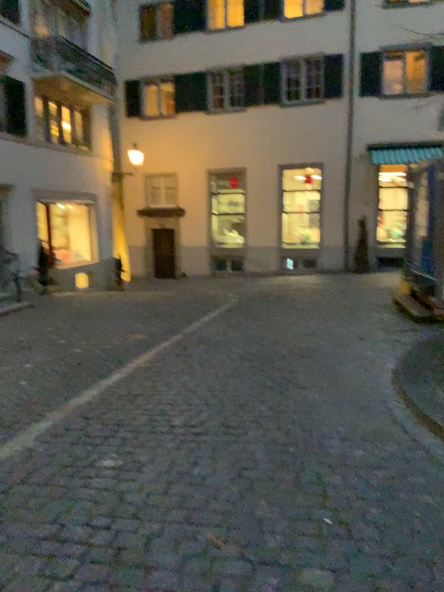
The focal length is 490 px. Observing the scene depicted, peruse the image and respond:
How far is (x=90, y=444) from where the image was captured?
10.9 ft

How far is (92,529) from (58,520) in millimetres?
211

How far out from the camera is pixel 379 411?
3705 mm

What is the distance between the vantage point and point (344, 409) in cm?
379

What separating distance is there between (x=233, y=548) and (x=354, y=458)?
1135 mm

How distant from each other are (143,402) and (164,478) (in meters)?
1.37

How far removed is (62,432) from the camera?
3541mm

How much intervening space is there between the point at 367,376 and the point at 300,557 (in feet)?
8.66

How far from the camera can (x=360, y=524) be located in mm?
2322

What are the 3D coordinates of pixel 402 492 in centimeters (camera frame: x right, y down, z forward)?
(96, 107, 260)

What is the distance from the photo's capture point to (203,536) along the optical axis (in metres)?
2.25

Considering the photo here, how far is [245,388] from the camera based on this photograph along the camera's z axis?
439 cm

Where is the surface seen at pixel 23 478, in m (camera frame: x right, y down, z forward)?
(-1.15, 1.10, 2.86)

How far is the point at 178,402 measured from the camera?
13.5 ft

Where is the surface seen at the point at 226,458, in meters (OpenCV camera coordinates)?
(0.03, 1.04, 3.05)

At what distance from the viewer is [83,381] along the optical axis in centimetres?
482

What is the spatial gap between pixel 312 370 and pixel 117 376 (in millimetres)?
1926
